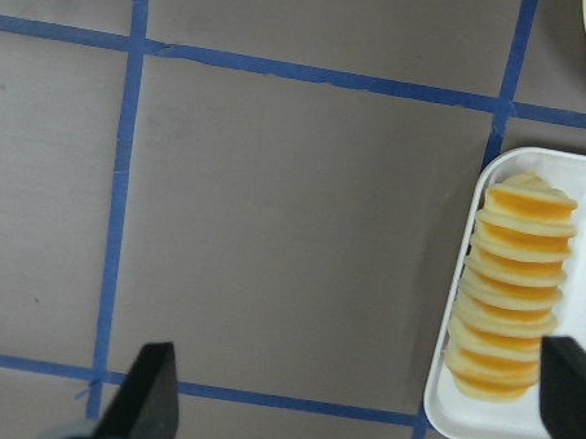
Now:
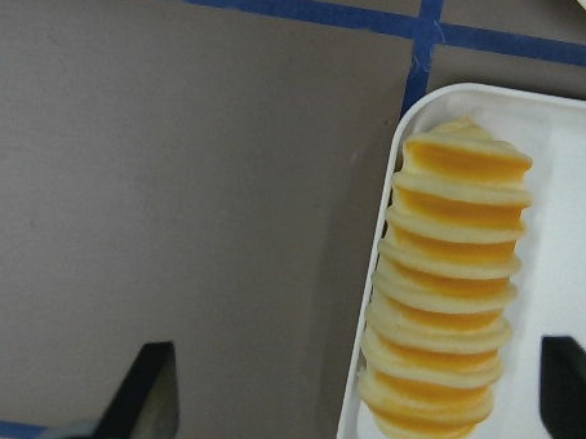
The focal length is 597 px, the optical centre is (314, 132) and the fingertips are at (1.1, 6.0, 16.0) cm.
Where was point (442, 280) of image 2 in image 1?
[512, 287]
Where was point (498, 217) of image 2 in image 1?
[553, 244]
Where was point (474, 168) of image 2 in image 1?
[539, 210]
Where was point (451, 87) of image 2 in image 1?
[521, 149]
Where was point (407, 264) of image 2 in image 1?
[488, 275]
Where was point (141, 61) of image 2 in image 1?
[296, 126]
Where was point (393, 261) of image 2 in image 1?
[477, 272]
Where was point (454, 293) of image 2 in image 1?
[520, 296]
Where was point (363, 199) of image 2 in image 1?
[451, 227]
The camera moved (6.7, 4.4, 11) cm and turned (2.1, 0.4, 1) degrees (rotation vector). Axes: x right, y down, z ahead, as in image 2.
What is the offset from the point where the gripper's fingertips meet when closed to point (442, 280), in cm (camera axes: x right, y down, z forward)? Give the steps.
In image 1: (512, 287)
Lens distortion: small
With the camera's turn undone = (512, 287) rotated by (-2.1, -0.4, -1) degrees = (512, 307)
Parallax in x = 512 - 442 = 70 px
Pixels from centre = 512 - 314 = 198 px
Depth = (focal length * move right - pixels from centre * move ahead) / parallax = (597 * 6.7 - 198 * 11) / 70 = (3999.9 - 2178) / 70 = 1821.9 / 70 = 26.0 cm
Right of the camera = (x - centre x) * depth / focal length = (442 - 314) * 26.0 / 597 = 5.6 cm
Down from the camera = (y - centre y) * depth / focal length = (280 - 132) * 26.0 / 597 = 6.4 cm
Offset = (right, down, depth) - fingertips = (5.6, 6.4, 26.0) - (1.1, 6.0, 16.0) = (4.5, 0.4, 10.0) cm
Between the fingers? no
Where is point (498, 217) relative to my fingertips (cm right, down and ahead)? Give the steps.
In image 1: (553, 244)
Lens distortion: small
With the camera's turn undone = (553, 244) rotated by (-2.1, -0.4, -1) degrees = (552, 262)
Parallax in x = 552 - 498 = 54 px
Pixels from centre = 552 - 314 = 238 px
Depth = (focal length * move right - pixels from centre * move ahead) / parallax = (597 * 6.7 - 238 * 11) / 54 = (3999.9 - 2618) / 54 = 1381.9 / 54 = 25.6 cm
Right of the camera = (x - centre x) * depth / focal length = (498 - 314) * 25.6 / 597 = 7.9 cm
Down from the camera = (y - centre y) * depth / focal length = (217 - 132) * 25.6 / 597 = 3.6 cm
Offset = (right, down, depth) - fingertips = (7.9, 3.6, 25.6) - (1.1, 6.0, 16.0) = (6.8, -2.4, 9.6) cm
Between the fingers? no
